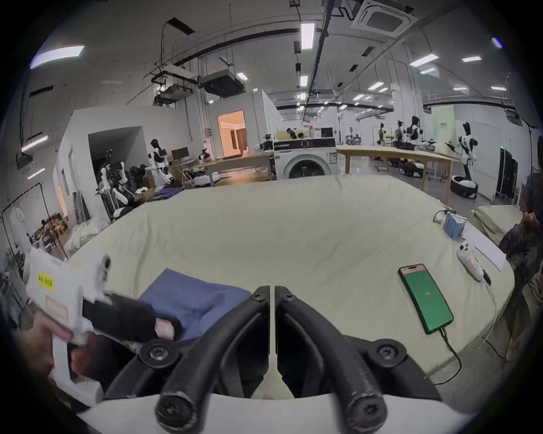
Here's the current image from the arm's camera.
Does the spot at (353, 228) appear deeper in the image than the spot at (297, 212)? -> no
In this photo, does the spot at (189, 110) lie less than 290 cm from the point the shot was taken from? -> no
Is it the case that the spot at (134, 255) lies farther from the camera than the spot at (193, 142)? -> no
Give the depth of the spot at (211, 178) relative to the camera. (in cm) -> ~191.1 cm
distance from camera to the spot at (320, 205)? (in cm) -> ~61.8 cm
